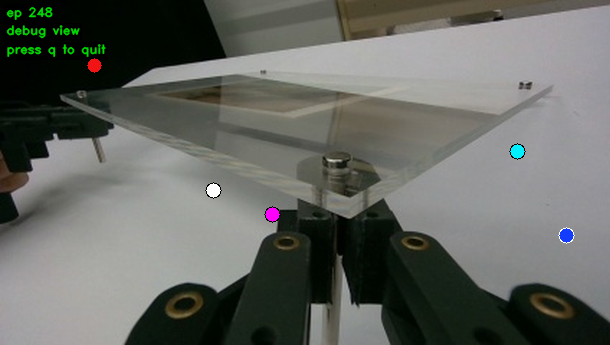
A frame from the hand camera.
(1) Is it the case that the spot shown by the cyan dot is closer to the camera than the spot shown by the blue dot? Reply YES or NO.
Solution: NO
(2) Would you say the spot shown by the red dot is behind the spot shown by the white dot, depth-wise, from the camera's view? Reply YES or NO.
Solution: YES
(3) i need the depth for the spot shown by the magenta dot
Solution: approximately 21.6 centimeters
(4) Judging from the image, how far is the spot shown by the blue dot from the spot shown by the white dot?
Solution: approximately 22.9 centimeters
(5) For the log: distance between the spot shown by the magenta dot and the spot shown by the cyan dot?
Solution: approximately 16.4 centimeters
